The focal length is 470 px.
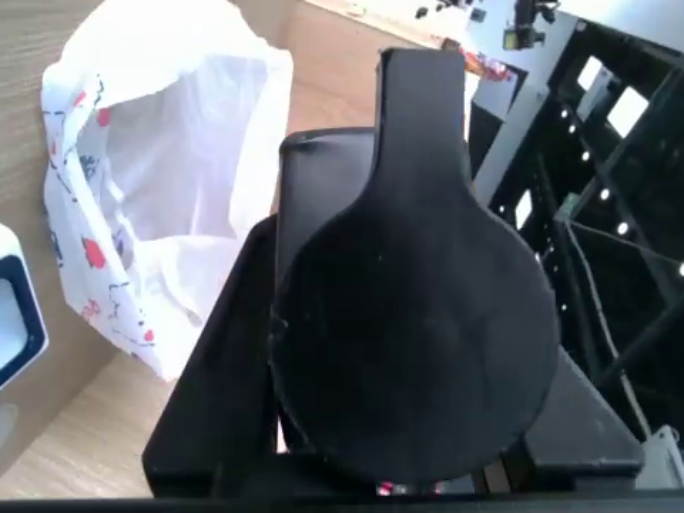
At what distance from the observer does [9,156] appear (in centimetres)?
32.0

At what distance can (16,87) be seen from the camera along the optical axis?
0.303 meters

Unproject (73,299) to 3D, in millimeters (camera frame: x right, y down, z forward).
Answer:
(-254, 41, 425)

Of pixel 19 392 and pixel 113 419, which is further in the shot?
pixel 113 419

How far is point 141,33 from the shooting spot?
13.04 inches

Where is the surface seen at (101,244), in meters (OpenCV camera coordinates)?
(-0.182, -0.009, 0.343)

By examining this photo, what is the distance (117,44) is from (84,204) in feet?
0.383

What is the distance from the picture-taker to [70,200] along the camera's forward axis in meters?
0.328

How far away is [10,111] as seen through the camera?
1.007ft

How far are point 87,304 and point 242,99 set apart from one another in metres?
0.246

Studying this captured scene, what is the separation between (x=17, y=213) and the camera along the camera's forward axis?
34.9 centimetres

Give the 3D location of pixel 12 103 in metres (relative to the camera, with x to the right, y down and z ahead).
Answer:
(-0.228, -0.106, 0.306)

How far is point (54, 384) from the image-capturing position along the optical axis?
1.633ft

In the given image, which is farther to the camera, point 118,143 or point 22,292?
point 118,143

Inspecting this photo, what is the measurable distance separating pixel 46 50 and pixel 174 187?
0.777 ft

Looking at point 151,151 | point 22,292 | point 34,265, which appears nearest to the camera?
point 22,292

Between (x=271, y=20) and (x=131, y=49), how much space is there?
41.9 cm

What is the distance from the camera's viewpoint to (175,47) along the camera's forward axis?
1.155 feet

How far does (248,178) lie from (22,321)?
223mm

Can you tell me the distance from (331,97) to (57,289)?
21.21 inches

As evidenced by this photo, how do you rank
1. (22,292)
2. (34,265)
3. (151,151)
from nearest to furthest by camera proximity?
1. (22,292)
2. (34,265)
3. (151,151)

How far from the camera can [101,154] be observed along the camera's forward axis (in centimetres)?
41.0
